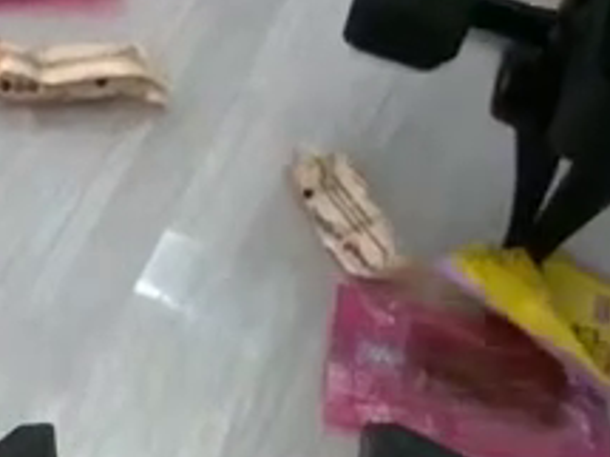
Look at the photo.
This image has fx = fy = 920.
Now find how far the pink-red packet at pixel (455, 381) is from the yellow packet at pixel (560, 305). Give it in cm. Roughly is fine. Write numbers in words.
Six centimetres.
Range to the pink-red packet at pixel (455, 381)? Give it in cm. Roughly is fine. Write numbers in words.
Thirty-five centimetres.
Is the yellow packet at pixel (560, 305) less than 20 centimetres out from the lens?
No.
Along the viewing direction, how far away is the spot at pixel (43, 256)? Give it in cm. Roughly is fine. Write numbers in words.
Thirty-three centimetres.
